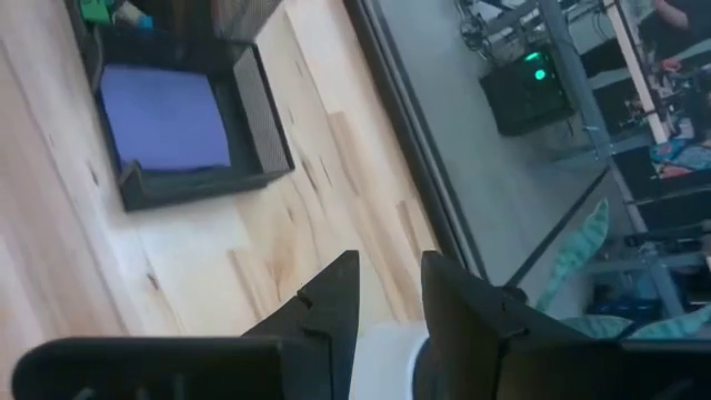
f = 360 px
Judging by the image, how wide do you think the notepad @ <169, 132> is, in mm?
75 millimetres.
